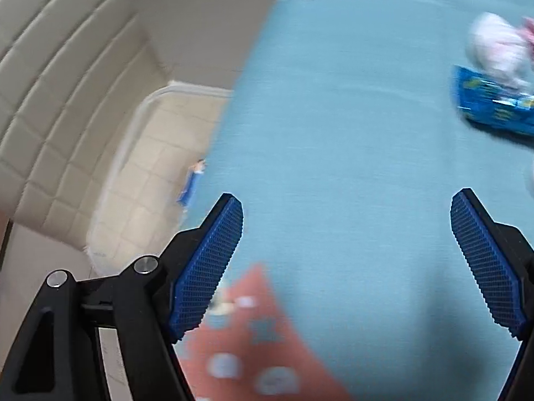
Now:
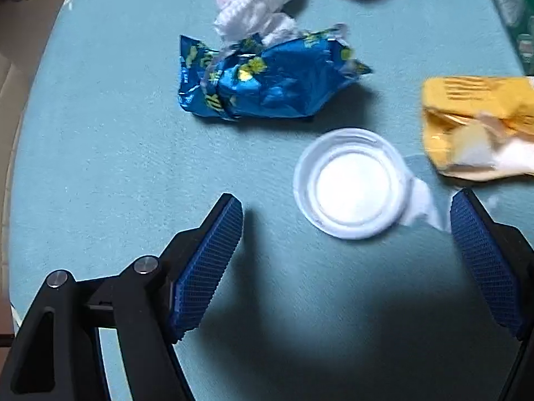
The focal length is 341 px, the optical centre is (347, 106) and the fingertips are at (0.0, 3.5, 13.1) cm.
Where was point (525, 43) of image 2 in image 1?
out of view
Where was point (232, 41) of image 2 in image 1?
[506, 83]
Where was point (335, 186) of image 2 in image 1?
out of view
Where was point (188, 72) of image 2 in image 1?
[464, 91]
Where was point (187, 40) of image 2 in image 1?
[466, 71]
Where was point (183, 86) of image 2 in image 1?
[460, 98]
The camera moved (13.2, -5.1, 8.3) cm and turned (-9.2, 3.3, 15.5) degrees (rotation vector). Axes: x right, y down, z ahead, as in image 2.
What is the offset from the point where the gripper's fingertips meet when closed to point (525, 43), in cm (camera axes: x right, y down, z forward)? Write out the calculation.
In image 1: out of view, so can't triangulate
Depth by eye ~ 13.6 cm
Right of the camera ~ 8.0 cm
Down from the camera ~ -2.8 cm
From the fingertips = (right, down, depth) - fingertips = (8.0, -2.8, 13.6) - (0.0, 3.5, 13.1) = (8.0, -6.3, 0.5) cm
If I closed now, would that point be between the fingertips? no
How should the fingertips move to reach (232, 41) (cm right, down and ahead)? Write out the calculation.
In image 1: (506, 83)
Lens distortion: too large to triangulate
Depth by eye ~ 13.7 cm
Right of the camera ~ -4.9 cm
Down from the camera ~ -2.8 cm
From the fingertips = (right, down, depth) - fingertips = (-4.9, -2.8, 13.7) - (0.0, 3.5, 13.1) = (-4.9, -6.3, 0.6) cm
If I closed now, would that point be between the fingertips? no
